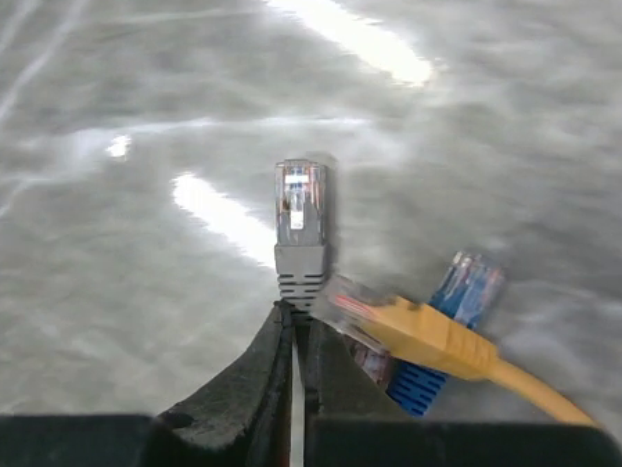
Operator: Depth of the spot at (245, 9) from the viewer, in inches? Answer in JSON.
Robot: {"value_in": 5.7}
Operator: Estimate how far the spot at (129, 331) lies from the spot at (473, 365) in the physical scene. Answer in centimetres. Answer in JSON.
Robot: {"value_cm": 10.2}
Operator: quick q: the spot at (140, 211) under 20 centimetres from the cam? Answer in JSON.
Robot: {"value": true}
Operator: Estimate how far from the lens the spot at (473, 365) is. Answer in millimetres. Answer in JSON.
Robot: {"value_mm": 127}
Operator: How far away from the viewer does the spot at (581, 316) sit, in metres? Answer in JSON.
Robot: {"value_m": 0.136}
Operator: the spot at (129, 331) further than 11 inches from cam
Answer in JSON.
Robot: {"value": false}
